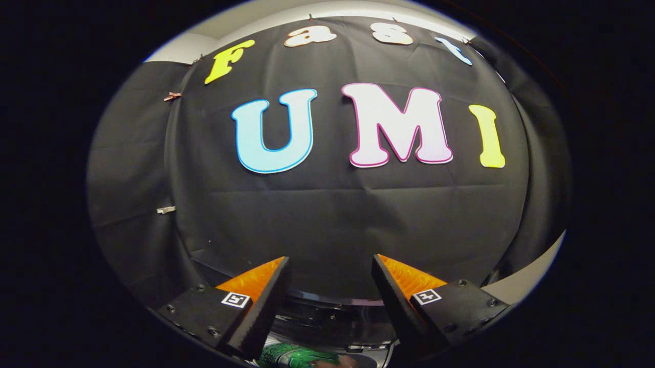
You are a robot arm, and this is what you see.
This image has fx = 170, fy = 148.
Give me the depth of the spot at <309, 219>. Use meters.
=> 0.515 meters from the camera.
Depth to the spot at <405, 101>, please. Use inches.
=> Roughly 16.8 inches from the viewpoint.
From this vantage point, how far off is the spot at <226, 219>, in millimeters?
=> 555 millimeters from the camera.
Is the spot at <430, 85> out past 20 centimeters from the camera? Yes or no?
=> Yes.
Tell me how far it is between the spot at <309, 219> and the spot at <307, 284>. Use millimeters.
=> Estimated: 322 millimeters.
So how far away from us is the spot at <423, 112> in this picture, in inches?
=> Roughly 16.7 inches from the viewpoint.
